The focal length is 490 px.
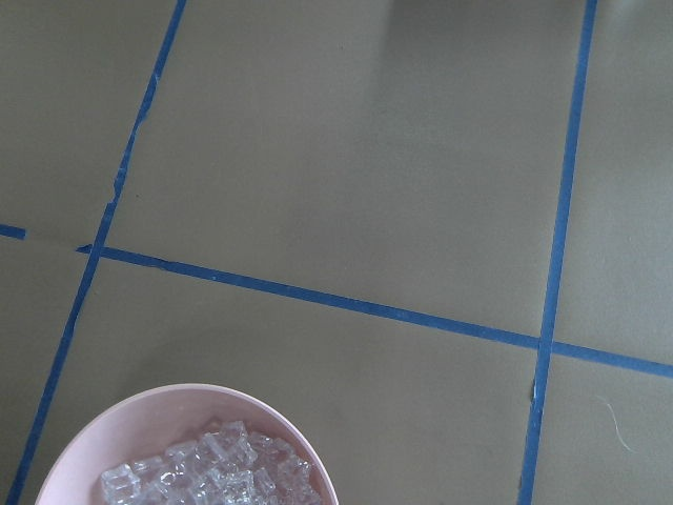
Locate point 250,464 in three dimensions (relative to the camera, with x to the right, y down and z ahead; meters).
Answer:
(-0.065, 0.159, 0.361)

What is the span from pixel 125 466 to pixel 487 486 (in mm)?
279

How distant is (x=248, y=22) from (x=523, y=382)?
424 mm

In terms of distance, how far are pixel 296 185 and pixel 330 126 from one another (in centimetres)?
6.6

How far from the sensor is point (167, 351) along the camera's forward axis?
42.0 cm

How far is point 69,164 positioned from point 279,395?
295mm

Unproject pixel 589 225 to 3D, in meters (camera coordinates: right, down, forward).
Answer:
(0.220, -0.022, 0.424)

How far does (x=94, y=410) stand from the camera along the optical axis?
0.41 meters

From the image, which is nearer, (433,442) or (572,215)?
(433,442)

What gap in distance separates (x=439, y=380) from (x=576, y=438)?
4.57 inches

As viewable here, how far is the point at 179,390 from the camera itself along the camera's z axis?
318 mm

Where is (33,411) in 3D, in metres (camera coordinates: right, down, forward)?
(-0.261, 0.138, 0.415)

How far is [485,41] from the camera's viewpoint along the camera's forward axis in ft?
1.54

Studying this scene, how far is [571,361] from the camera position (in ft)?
1.31

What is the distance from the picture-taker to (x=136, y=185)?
455mm

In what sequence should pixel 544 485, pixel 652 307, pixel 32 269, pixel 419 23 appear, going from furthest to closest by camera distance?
pixel 419 23 > pixel 32 269 > pixel 652 307 > pixel 544 485

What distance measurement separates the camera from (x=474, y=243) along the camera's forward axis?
0.43 meters

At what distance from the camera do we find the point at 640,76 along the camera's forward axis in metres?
0.45

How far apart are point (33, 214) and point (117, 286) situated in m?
0.11

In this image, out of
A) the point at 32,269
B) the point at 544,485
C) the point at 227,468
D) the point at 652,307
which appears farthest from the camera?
the point at 32,269

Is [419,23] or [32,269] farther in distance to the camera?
[419,23]

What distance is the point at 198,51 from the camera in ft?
1.59

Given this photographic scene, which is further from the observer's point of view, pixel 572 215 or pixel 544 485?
pixel 572 215
